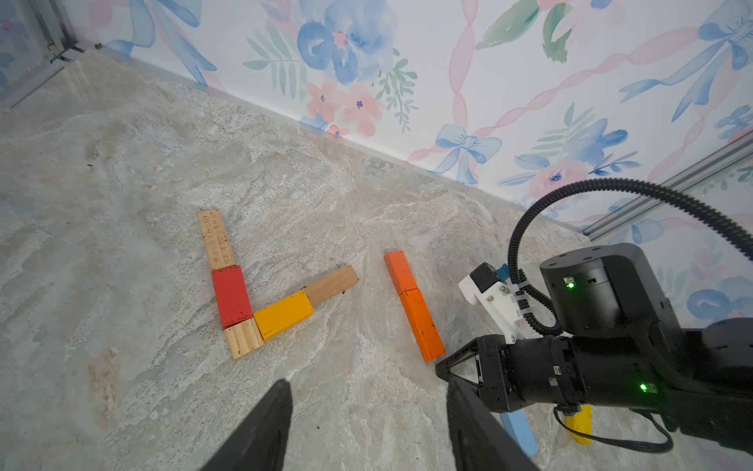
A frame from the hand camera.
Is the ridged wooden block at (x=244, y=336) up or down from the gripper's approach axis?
Down.
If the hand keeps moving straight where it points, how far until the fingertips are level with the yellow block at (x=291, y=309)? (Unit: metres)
0.171 m.
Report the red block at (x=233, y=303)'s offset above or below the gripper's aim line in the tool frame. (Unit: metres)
Down 0.094 m.
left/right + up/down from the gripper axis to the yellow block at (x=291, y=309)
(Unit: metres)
Left 0.090 m, then down 0.113 m.
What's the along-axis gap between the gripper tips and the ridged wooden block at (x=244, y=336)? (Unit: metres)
0.136 m.
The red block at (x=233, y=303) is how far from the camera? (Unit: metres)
0.280 m.
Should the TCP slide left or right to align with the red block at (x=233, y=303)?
Left.
